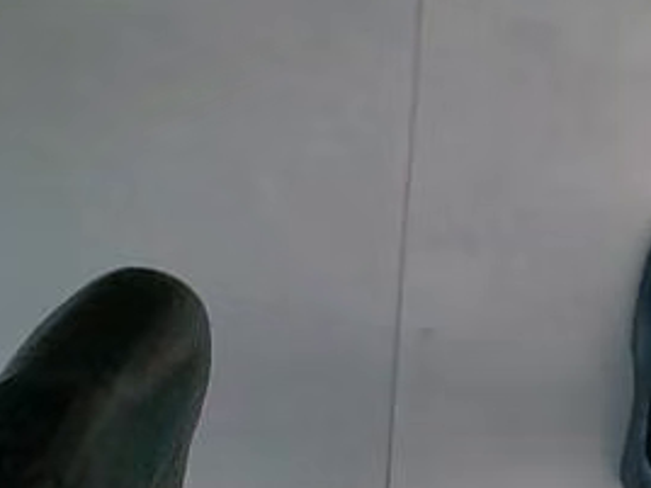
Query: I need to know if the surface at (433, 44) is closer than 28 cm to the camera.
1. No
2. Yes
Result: 1.
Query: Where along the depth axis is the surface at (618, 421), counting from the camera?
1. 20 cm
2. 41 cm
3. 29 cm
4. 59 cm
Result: 4.
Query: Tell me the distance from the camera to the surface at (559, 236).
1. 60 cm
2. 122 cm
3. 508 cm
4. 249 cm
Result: 1.
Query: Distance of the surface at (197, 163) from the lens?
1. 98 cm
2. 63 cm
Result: 2.
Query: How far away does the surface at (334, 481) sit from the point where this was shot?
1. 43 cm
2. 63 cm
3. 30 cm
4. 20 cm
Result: 2.
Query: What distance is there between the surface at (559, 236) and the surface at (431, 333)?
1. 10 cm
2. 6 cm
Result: 1.
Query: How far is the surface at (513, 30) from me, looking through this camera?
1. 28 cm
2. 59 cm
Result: 2.
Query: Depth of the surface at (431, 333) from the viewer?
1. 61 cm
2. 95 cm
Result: 1.
